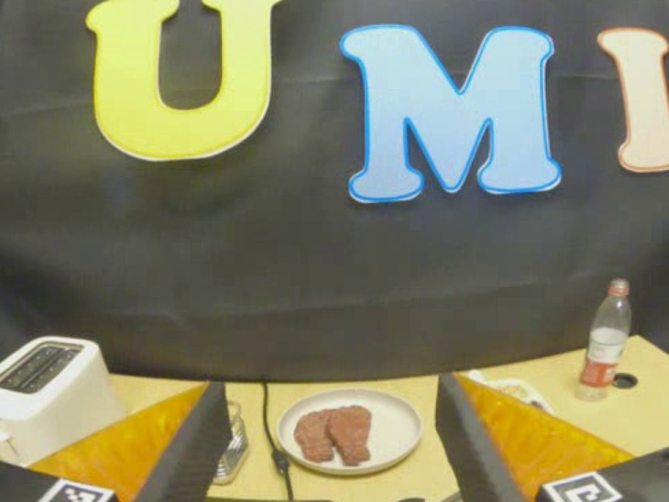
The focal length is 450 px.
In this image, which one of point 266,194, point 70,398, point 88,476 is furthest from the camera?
point 266,194

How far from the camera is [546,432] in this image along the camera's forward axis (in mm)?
108

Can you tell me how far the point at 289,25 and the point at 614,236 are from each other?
740 millimetres

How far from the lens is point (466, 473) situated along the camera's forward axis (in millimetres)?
110

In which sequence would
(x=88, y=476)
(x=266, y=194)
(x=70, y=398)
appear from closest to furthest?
(x=88, y=476), (x=70, y=398), (x=266, y=194)

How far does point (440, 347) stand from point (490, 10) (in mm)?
694

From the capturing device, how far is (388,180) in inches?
26.72

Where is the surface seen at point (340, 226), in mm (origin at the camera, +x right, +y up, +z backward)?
(10, 44, -709)

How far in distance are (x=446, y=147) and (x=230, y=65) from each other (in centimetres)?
37.5

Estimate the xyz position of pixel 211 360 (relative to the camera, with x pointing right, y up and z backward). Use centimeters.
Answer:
(-22.8, -24.0, -78.6)

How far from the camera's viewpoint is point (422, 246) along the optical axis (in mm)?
725

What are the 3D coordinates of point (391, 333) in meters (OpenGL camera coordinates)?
(0.103, -0.174, -0.784)

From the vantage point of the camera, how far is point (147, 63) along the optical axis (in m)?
0.602

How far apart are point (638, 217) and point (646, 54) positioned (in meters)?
0.367

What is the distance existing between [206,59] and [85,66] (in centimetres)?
22.0

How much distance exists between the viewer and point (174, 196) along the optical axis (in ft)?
2.200

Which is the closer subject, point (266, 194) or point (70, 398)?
point (70, 398)

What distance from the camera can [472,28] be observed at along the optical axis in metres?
0.612

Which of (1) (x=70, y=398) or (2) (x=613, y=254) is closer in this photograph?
(1) (x=70, y=398)

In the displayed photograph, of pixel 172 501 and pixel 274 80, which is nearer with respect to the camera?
pixel 172 501

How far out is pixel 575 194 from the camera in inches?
27.54

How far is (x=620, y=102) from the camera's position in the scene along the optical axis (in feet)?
2.141

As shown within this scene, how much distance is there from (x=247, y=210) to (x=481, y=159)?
0.396 m
